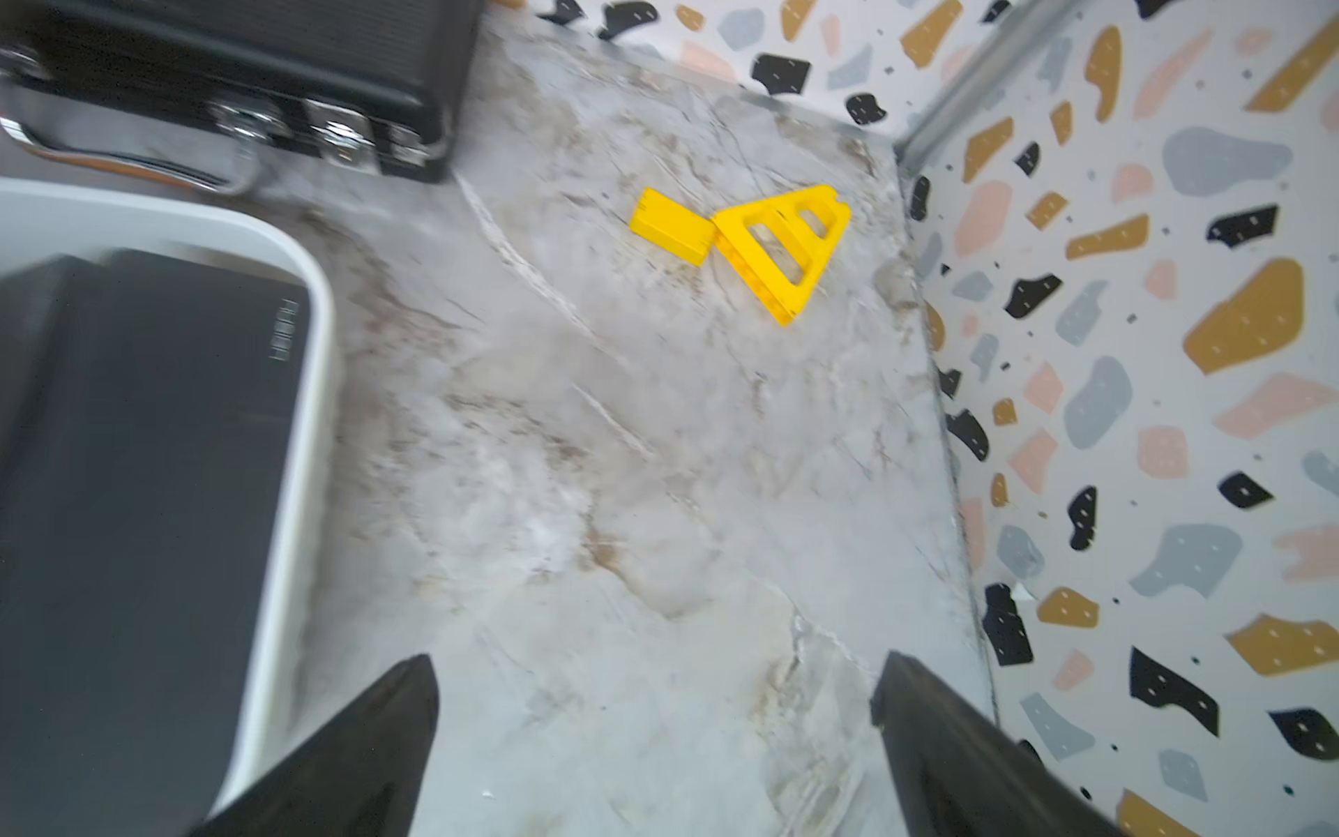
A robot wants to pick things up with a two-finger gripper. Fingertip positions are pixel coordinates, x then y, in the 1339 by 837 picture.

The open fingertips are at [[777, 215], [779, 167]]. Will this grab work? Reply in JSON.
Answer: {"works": false, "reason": "finger_hits_object"}

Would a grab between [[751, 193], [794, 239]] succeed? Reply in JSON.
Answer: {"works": false, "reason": "finger_hits_object"}

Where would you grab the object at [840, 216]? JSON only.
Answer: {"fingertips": [[767, 240], [777, 193]]}

